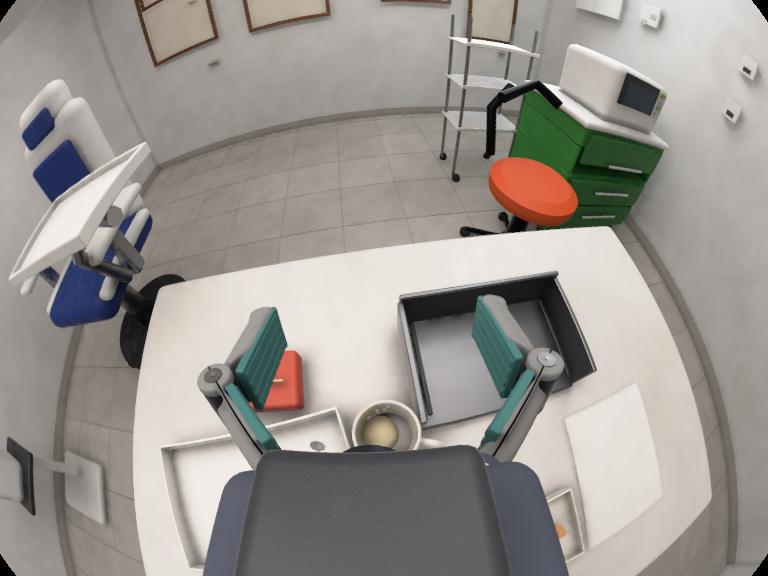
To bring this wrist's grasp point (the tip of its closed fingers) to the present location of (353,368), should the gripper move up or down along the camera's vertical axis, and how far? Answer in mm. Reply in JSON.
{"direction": "down", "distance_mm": 123}

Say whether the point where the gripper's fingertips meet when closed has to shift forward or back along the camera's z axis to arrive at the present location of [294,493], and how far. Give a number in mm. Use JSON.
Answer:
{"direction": "back", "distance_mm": 109}

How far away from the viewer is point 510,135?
241.5cm

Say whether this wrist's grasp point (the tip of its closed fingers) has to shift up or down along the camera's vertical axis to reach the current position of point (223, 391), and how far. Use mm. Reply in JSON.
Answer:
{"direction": "down", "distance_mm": 20}

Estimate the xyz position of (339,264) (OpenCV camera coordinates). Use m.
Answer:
(-0.095, -0.050, 0.596)

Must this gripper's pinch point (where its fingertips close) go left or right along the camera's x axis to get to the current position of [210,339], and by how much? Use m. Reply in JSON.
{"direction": "left", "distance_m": 0.359}

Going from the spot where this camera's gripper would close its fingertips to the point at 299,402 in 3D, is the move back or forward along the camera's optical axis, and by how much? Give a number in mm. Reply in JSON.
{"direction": "forward", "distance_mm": 273}

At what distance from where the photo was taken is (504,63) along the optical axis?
215.5 cm

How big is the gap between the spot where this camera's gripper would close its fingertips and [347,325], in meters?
0.391

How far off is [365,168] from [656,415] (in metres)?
2.204

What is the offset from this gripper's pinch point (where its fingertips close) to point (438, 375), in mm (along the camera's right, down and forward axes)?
(94, 129, 312)

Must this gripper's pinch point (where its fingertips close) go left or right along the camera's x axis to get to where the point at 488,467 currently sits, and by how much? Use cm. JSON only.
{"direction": "right", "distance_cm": 2.5}

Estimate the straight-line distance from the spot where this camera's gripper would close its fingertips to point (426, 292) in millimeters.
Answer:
304

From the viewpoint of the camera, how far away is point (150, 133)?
6.794ft

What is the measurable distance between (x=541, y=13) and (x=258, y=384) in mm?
3664

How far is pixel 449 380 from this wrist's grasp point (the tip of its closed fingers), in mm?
354

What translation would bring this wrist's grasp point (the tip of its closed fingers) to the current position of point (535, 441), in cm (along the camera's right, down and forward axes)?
(26.0, 24.4, 24.5)

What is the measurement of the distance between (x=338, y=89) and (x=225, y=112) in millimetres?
1217

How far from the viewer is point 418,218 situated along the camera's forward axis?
1.717 meters

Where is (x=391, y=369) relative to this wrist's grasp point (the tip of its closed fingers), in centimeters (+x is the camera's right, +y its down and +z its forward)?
(1.6, 12.3, 33.3)
